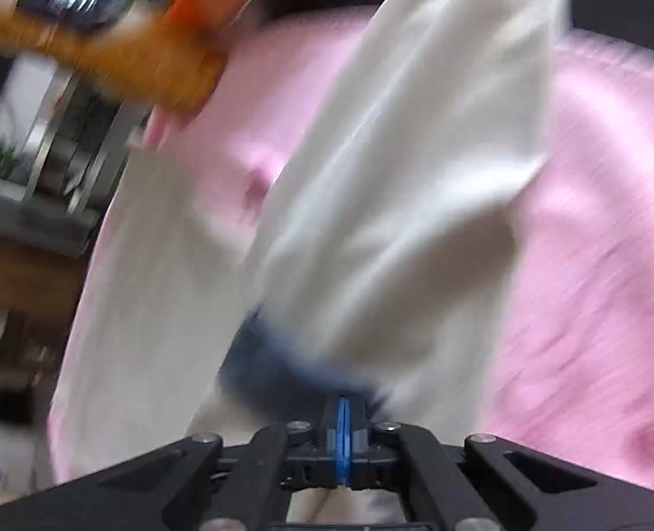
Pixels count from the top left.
The depth at the spot at pixel 622,236 is 0.114 meters.
Between the spot at pixel 653,171 and the spot at pixel 255,309, the nearer to the camera turns out to be the spot at pixel 653,171.
The distance from the camera to the spot at pixel 500,459 is 0.075 meters.
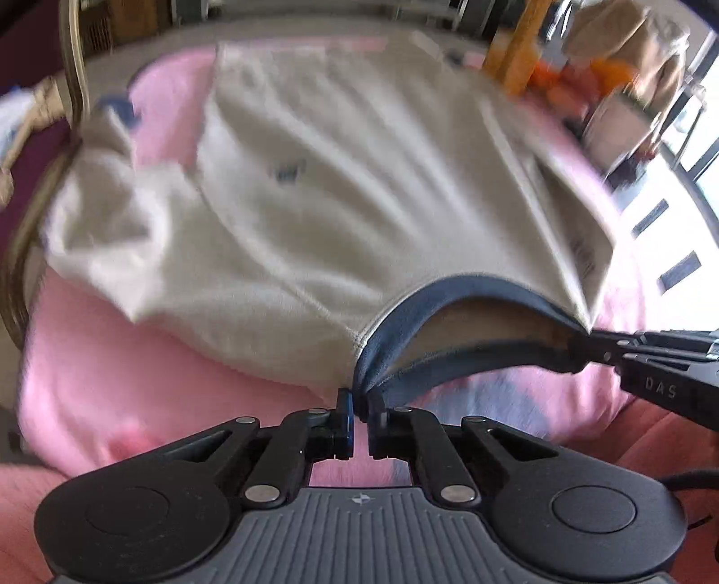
The depth at the spot at pixel 89,183 is 0.232 meters.
The distance from the camera to the spot at pixel 114,108 is 0.254 meters.
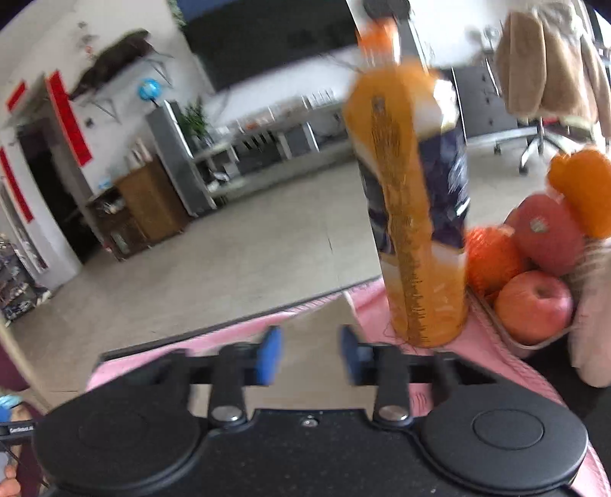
The depth at the spot at pixel 548,252 is 0.205 meters.
The distance from the camera to the spot at pixel 245,157 is 2.008 meters.
